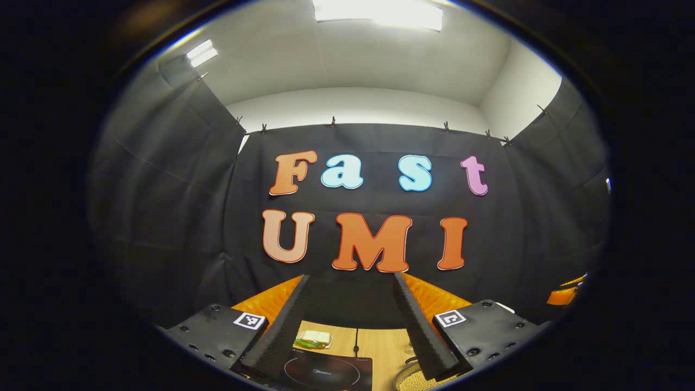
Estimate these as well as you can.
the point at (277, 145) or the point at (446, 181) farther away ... The point at (277, 145).
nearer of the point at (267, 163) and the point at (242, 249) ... The point at (242, 249).
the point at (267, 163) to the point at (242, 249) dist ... 25.7 in.
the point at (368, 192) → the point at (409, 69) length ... 83.9 in.
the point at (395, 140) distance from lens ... 38.6 in.
